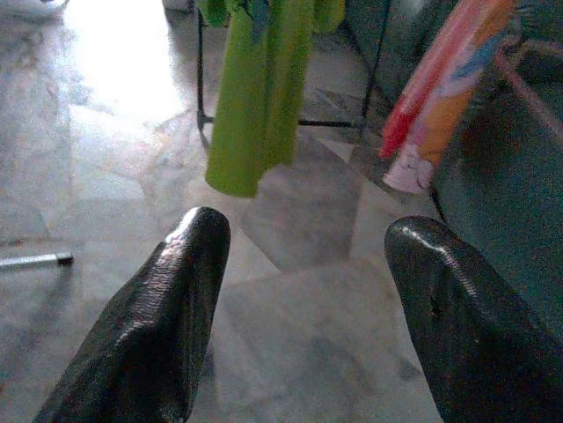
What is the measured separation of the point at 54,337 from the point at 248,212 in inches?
19.73

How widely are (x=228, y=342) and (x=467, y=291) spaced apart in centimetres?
73.6

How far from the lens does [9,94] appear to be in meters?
1.048

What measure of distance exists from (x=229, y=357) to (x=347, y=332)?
271 mm

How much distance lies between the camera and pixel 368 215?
103.5 centimetres

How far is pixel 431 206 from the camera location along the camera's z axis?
1.118 m

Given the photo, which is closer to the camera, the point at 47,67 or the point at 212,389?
the point at 212,389

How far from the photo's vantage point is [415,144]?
692 millimetres

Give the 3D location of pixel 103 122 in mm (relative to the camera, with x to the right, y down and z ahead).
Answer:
(-541, -262, 1054)

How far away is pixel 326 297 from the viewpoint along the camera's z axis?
85.0 cm

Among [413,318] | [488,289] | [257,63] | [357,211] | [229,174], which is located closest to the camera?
[488,289]

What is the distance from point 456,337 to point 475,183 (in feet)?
2.933

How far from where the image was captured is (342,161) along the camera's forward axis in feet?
3.810

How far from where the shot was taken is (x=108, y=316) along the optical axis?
2.35 inches

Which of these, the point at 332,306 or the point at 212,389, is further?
the point at 332,306

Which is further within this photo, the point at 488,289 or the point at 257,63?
the point at 257,63

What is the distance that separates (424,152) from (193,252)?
686 mm

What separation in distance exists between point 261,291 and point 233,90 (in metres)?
0.461

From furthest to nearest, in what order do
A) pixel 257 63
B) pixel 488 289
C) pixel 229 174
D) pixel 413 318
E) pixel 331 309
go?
pixel 331 309 > pixel 229 174 > pixel 257 63 > pixel 413 318 > pixel 488 289

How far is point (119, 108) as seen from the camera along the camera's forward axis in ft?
3.630

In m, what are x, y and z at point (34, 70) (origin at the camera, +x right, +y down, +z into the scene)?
(-0.810, -0.455, 1.142)

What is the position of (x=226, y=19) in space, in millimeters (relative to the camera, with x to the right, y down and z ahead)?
(-69, -225, 417)

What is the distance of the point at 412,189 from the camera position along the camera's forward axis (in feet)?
2.380
